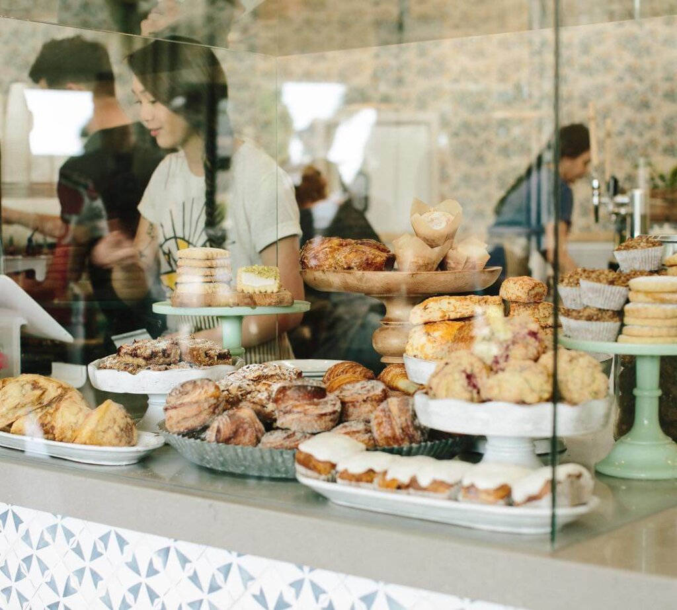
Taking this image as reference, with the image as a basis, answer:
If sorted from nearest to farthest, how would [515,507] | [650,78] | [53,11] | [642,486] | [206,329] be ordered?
[515,507] → [642,486] → [206,329] → [53,11] → [650,78]

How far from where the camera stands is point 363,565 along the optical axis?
1.11 meters

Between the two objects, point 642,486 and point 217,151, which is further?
point 217,151

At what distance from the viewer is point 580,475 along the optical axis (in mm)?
1093

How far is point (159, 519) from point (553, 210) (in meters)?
0.70

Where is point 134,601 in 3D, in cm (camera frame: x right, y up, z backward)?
(-30, -44, -134)

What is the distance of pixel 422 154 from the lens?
5.75 feet

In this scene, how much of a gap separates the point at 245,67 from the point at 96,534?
3.97 ft

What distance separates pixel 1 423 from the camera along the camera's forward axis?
158cm

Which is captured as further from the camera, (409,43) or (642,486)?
(409,43)

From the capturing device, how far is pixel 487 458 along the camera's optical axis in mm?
1206

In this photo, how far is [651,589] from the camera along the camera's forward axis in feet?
3.12

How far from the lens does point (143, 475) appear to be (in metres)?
1.38

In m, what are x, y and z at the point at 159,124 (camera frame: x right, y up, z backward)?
(-0.42, 0.42, -2.08)

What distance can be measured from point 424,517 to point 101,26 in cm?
150

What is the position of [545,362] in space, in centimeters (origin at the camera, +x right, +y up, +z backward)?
(26, -7, -113)

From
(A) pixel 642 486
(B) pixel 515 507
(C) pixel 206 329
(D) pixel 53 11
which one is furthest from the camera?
(D) pixel 53 11

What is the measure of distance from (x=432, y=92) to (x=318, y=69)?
0.35 meters

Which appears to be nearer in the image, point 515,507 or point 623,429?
point 515,507

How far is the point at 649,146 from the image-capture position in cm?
477

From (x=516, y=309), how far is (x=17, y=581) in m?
0.94

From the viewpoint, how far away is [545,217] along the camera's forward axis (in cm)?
114

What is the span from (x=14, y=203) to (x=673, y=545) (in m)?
1.74
